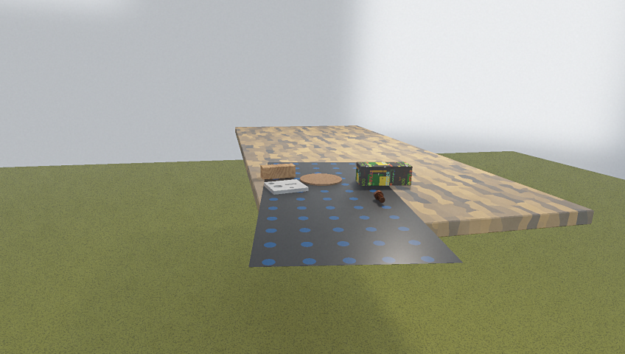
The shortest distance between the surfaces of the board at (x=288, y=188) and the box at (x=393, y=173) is 127 millimeters.
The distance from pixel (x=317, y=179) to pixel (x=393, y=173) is 178 millimeters.
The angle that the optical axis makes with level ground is 15°.
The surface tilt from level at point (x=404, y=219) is 0°.
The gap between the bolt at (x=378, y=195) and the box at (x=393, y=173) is 97 millimeters.
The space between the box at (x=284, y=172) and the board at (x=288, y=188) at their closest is 46 millimeters.
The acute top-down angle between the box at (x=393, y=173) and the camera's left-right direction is 6°.
